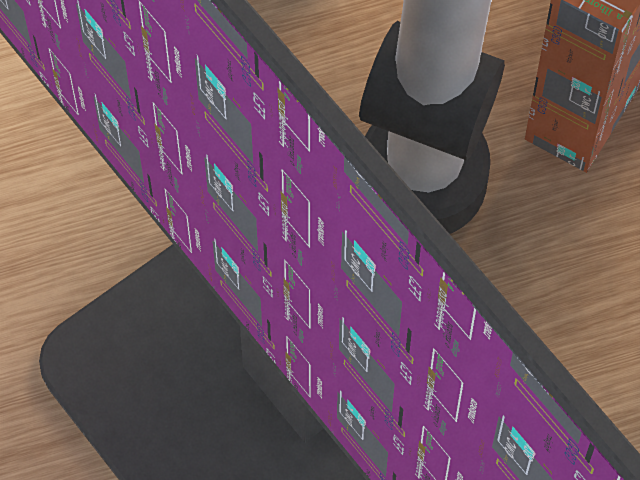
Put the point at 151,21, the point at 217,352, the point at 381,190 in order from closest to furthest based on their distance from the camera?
the point at 381,190
the point at 151,21
the point at 217,352

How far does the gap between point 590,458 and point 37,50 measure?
478 millimetres

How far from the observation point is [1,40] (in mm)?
1435

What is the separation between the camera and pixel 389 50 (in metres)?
1.270

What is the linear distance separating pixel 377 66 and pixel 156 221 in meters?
0.139

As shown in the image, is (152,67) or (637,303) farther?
(637,303)

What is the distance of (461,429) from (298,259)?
111 mm

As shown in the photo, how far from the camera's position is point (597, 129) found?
1349 mm

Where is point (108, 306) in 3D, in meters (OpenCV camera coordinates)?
(-0.117, 0.037, 1.361)

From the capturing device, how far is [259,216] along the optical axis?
106.3cm

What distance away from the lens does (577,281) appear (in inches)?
54.27

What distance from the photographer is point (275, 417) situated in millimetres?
1337

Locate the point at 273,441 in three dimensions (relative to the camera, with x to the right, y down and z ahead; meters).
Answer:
(-0.025, 0.109, 1.332)

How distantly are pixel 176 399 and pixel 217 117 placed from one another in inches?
13.82

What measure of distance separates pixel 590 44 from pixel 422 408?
0.314m

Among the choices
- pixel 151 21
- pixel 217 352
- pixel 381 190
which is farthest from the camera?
pixel 217 352

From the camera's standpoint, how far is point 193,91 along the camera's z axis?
3.370 feet

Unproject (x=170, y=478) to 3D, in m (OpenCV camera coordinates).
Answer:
(-0.080, 0.128, 1.324)

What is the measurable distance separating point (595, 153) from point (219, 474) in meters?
0.281

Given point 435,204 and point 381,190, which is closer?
point 381,190

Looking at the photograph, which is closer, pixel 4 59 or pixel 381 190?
pixel 381 190

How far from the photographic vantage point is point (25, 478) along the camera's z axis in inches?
52.52

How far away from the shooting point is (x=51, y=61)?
1.232 metres
